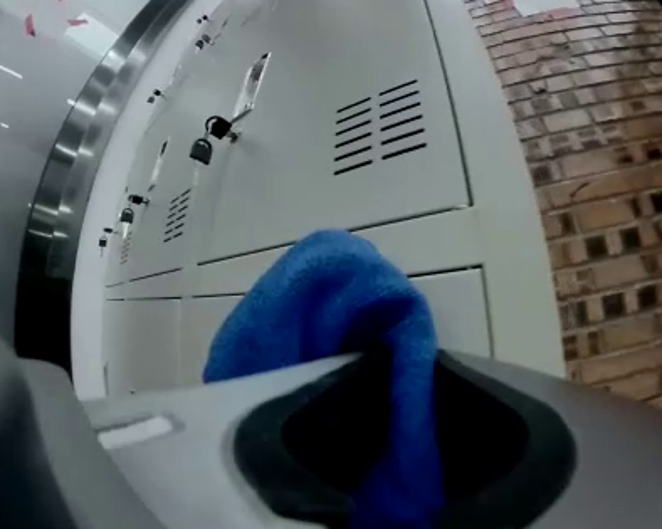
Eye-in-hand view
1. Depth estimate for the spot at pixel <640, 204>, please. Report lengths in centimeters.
I'd estimate 25.7 centimetres.
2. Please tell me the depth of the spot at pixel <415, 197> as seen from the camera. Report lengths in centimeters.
12.9 centimetres, roughly.
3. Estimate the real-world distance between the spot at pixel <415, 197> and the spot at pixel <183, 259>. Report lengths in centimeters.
Looks like 27.1 centimetres.
